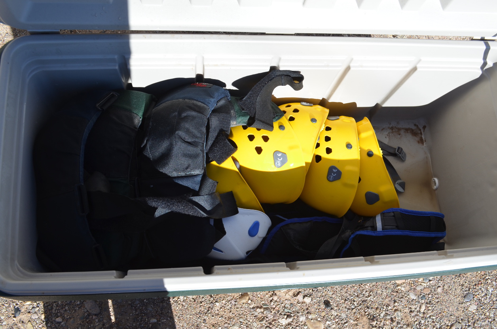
less depth (the yellow helmet shell located at (334, 168) vs the black chin strap located at (390, 167)):
the yellow helmet shell
closest between the black webbing strap located at (265, 96) and the spot at (110, 278):
the spot at (110, 278)
camera-nearest of the spot at (424, 121) and the spot at (166, 24):
the spot at (166, 24)
the black chin strap located at (390, 167) to the yellow helmet shell located at (334, 168) straight line:
21.4 cm
camera-to-spot at (369, 241) distance:
79.5 cm
straight-line distance the spot at (166, 24) to the black webbing strap located at (265, 96):
22.1 cm
